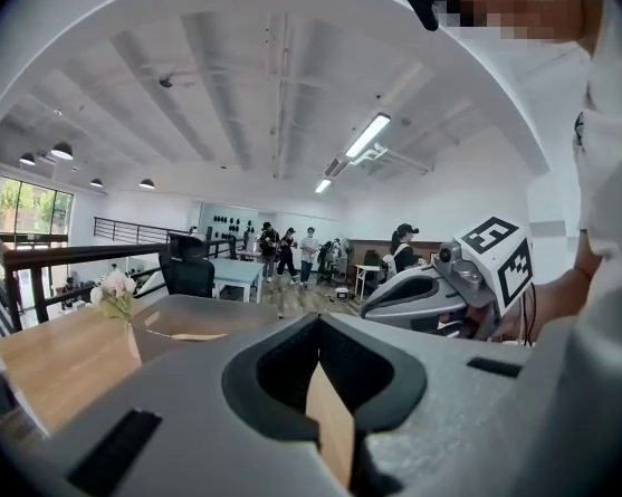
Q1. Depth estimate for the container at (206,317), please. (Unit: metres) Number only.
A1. 0.50

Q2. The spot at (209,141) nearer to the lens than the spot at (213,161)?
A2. Yes.

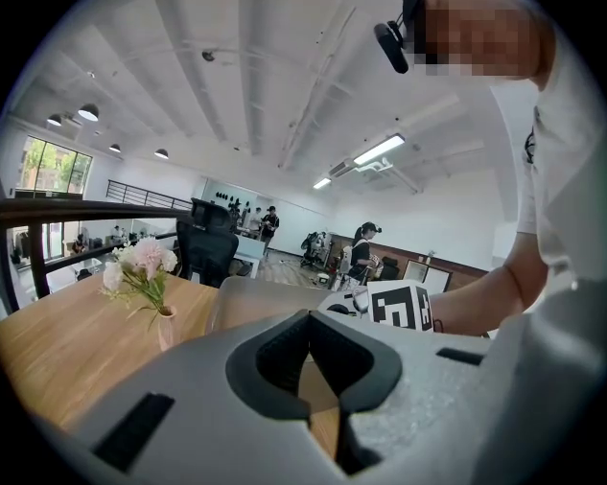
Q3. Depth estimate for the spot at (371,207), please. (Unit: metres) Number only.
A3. 4.10

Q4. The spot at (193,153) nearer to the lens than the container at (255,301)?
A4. No.

